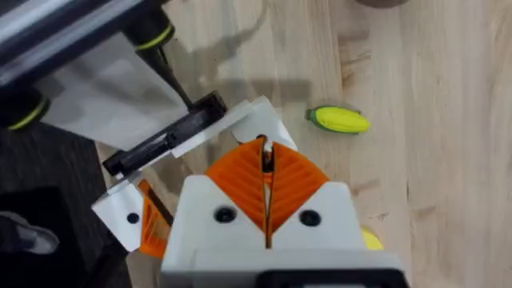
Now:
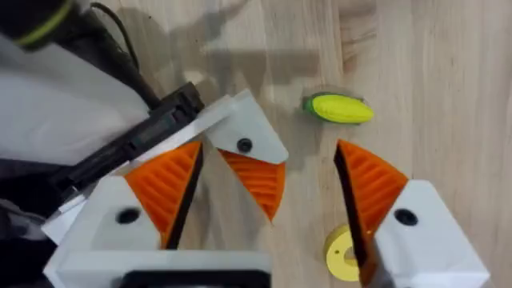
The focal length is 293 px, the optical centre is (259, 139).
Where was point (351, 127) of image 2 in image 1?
[350, 136]
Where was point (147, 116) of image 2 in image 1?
[187, 113]
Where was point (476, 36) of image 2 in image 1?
[458, 58]
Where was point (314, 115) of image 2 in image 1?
[317, 125]
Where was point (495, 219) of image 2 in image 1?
[486, 225]
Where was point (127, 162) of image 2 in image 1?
[168, 150]
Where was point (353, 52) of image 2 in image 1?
[350, 70]
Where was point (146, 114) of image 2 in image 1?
[186, 111]
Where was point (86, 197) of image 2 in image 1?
[131, 180]
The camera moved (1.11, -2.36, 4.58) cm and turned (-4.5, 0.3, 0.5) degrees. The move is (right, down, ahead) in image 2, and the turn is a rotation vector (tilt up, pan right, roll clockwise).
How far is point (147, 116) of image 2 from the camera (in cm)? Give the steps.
Same point in image 1: (187, 113)
Lens distortion: small
Without the rotation = (187, 113) rotated by (4.5, -0.3, -0.5) degrees = (184, 90)
Disparity in x = 184 - 147 = 37 px
Pixels from centre = 184 - 259 = -75 px
Depth = (focal length * move right - pixels from centre * move ahead) / disparity = (293 * 1.11 - (-75) * 4.58) / 37 = (325.23 - (-343.5)) / 37 = 668.73 / 37 = 18.1 cm
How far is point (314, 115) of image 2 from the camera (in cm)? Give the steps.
Same point in image 1: (317, 125)
Lens distortion: small
Without the rotation = (317, 125) rotated by (4.5, -0.3, -0.5) degrees = (316, 101)
Disparity in y = 101 - 115 = -14 px
Pixels from centre = 101 - 139 = -38 px
Depth = (focal length * move down - pixels from centre * move ahead) / disparity = (293 * (-2.36) - (-38) * 4.58) / (-14) = (-691.48 - (-174.04)) / (-14) = -517.44 / (-14) = 37.0 cm
